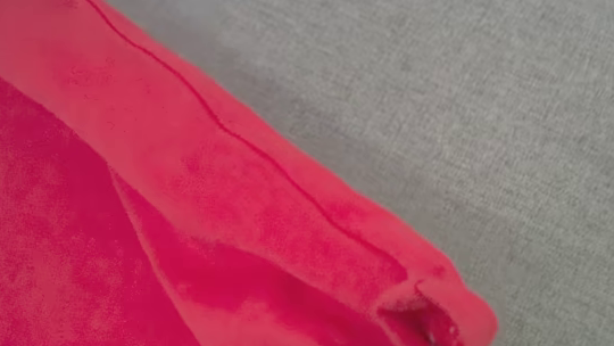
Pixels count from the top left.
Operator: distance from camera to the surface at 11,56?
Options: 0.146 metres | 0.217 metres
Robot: 0.217 metres
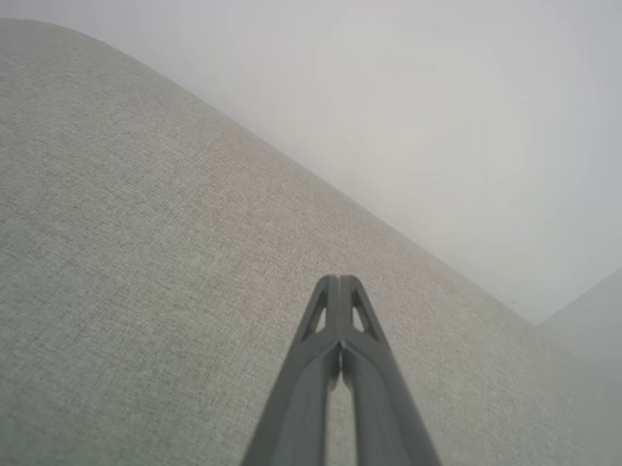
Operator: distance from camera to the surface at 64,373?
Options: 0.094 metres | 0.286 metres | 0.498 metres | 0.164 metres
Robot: 0.164 metres
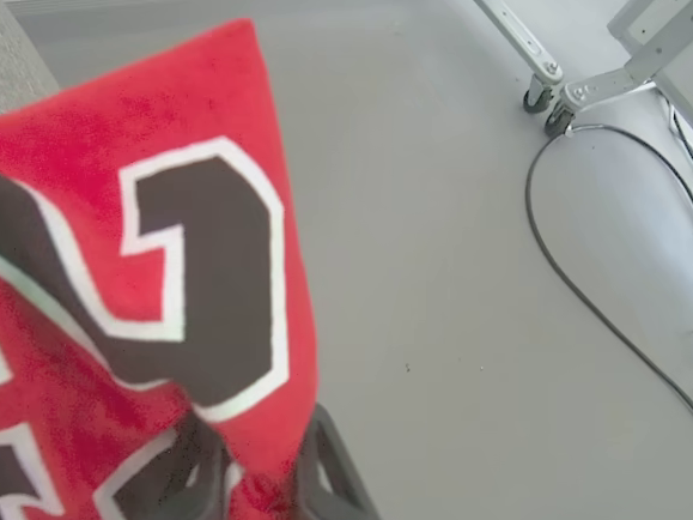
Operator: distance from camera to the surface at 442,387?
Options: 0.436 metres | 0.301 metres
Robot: 0.436 metres
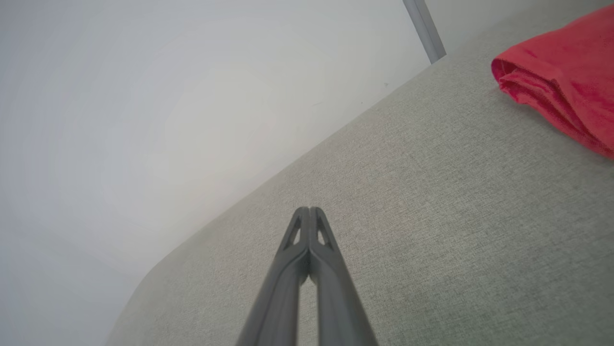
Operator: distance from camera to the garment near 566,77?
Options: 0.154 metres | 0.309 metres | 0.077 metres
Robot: 0.154 metres
